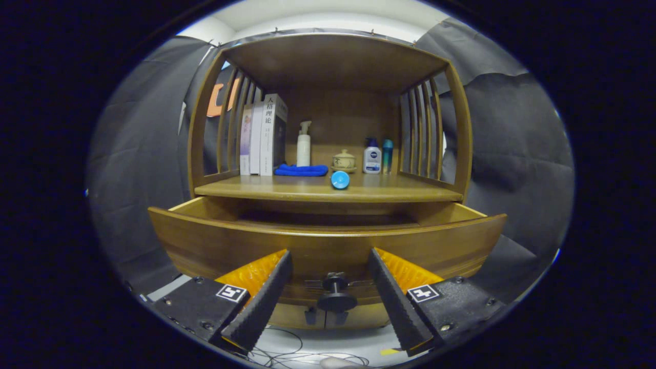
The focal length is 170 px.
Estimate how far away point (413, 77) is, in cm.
35.6
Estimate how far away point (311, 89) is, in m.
0.530
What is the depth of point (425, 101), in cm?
36.1
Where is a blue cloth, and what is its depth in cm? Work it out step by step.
Position in the image: (315, 170)
Edges: (276, 169), (327, 171)
Apparent size = √((327 - 276)² + (171 - 169)²) = 51 px
True size ≈ 14.6 cm
Distance from the camera = focal length × true size / apparent size = 170 × 14.6 / 51 = 48.7 cm
